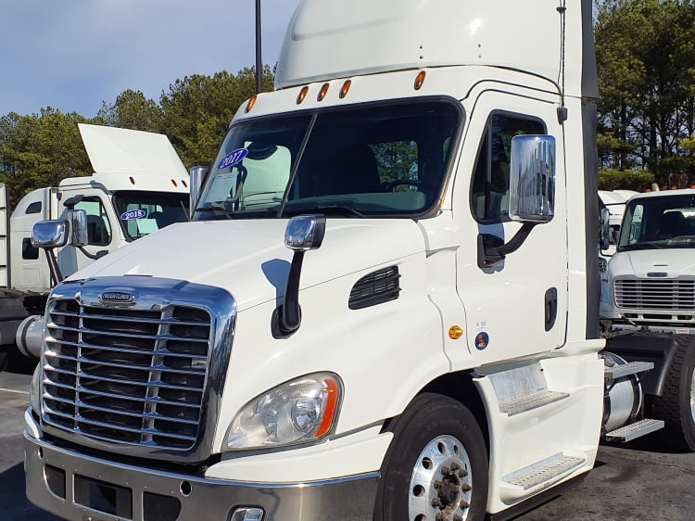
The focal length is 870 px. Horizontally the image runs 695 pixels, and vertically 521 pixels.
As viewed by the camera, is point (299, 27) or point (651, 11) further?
point (651, 11)

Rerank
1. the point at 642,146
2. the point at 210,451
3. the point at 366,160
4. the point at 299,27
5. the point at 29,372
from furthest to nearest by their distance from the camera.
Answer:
the point at 642,146 → the point at 29,372 → the point at 299,27 → the point at 366,160 → the point at 210,451

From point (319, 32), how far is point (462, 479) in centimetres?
292

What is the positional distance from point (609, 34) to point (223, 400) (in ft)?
132

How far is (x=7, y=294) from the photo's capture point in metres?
14.6

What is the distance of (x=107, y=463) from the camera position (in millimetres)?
4004

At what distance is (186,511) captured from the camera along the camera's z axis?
3.74 m

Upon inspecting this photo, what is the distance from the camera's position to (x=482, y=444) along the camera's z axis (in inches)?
178

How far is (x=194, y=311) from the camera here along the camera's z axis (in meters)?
3.78

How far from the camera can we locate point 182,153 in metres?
41.5

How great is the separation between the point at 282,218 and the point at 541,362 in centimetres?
182

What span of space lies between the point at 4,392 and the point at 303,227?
865cm

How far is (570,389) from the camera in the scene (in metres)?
5.41

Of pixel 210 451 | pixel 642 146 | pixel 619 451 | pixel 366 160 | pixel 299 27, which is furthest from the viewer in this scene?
pixel 642 146

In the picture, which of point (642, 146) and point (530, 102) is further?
point (642, 146)

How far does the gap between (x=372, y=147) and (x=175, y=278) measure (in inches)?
57.5

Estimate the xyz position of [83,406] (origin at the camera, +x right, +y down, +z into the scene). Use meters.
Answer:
(-1.23, 0.68, 4.11)

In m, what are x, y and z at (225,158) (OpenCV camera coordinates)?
(-0.75, -0.63, 5.42)

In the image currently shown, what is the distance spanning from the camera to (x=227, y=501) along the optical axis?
3.66 meters

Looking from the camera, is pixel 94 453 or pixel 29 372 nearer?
pixel 94 453

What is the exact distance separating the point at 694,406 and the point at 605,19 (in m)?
37.6

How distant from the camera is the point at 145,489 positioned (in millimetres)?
3855

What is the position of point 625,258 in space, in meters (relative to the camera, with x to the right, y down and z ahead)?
(3.46, -0.03, 10.69)
